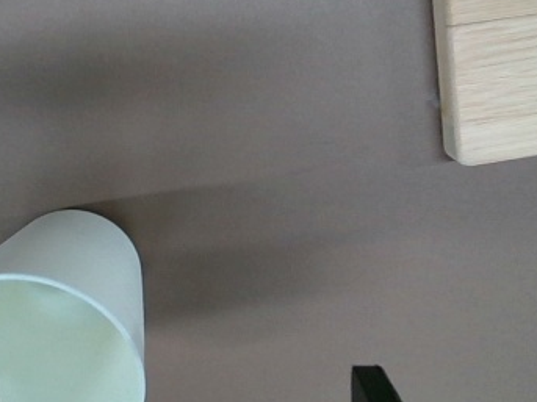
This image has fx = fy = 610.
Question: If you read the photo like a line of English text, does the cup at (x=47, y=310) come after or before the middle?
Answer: Before.

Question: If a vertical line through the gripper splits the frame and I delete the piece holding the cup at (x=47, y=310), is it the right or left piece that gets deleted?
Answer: Left.

